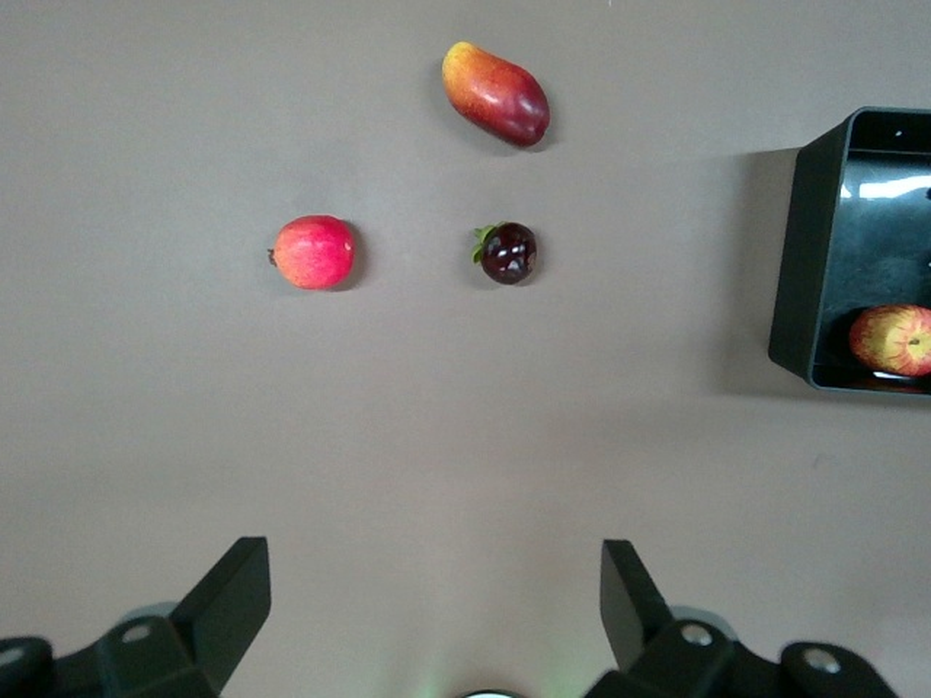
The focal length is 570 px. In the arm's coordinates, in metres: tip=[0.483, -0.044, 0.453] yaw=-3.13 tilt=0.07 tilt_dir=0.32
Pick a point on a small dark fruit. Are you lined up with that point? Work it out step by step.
Small dark fruit: at (505, 250)
Where the gripper would land: (491, 365)
Gap right in the picture ≈ 0.017 m
Gap up in the picture ≈ 0.120 m
Picture right, in the arm's axes = (cos(yaw), sin(yaw)) = (cos(-3.13), sin(-3.13)) = (-1.000, -0.012)
Picture up, in the arm's axes = (-sin(yaw), cos(yaw)) = (0.012, -1.000)
Move = gap right × picture right + gap up × picture up = 0.017 × (-1.000, -0.012) + 0.120 × (0.012, -1.000) = (-0.016, -0.120) m
New position = tip + move = (0.483, -0.044) + (-0.016, -0.120) = (0.467, -0.164) m
Length of the move = √((-0.016)² + (-0.120)²) = 0.121 m
Lined up (within 0.02 m)? 0.121 ≥ 0.02, so no
